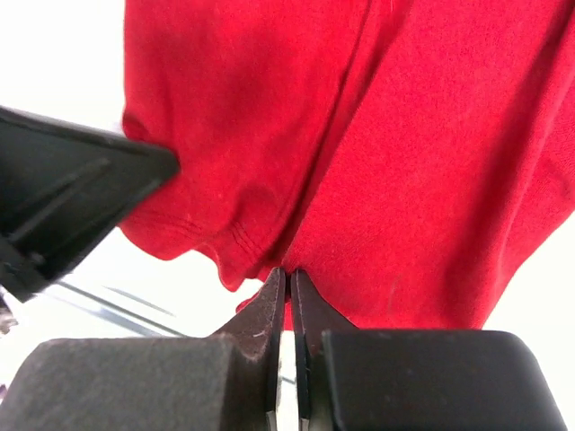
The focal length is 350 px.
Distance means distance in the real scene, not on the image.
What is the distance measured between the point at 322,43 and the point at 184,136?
0.246ft

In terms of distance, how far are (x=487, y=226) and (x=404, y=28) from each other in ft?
0.296

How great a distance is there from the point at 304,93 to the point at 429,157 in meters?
0.059

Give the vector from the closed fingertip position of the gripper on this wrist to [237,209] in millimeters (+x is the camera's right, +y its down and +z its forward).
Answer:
(-24, -27, 23)

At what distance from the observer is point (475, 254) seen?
6.31 inches

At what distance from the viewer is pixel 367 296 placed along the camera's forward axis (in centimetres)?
17.5

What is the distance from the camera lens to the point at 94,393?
0.031m

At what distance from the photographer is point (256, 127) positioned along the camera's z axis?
158mm

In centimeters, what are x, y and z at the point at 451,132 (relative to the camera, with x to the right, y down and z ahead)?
(6.6, -3.5, 14.5)

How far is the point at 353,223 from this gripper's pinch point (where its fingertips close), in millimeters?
37

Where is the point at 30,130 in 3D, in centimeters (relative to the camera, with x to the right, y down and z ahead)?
(-9.2, -3.1, 12.4)

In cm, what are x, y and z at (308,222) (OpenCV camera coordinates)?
(0.7, 0.2, 15.7)

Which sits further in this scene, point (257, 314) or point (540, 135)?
point (540, 135)

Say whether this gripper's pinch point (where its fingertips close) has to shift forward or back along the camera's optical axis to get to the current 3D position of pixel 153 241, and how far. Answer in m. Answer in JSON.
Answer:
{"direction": "forward", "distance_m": 0.034}

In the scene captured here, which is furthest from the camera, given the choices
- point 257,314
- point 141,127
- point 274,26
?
point 141,127

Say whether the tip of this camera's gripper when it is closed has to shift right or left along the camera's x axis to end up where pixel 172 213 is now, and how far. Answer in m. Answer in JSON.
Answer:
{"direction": "left", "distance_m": 0.058}

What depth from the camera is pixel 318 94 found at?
0.149 meters

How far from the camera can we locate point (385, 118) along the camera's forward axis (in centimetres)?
14.4

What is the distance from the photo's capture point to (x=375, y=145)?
0.147 meters

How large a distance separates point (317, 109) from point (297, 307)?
88mm

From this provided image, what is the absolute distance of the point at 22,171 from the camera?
4.93 inches

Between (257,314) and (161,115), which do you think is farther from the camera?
(161,115)

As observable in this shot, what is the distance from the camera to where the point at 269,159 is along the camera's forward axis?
0.527 feet

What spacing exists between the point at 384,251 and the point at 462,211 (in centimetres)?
3.9

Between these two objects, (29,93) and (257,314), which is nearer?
(257,314)

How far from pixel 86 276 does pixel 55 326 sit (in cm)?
4.9

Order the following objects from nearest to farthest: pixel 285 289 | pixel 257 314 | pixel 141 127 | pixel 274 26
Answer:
1. pixel 257 314
2. pixel 285 289
3. pixel 274 26
4. pixel 141 127
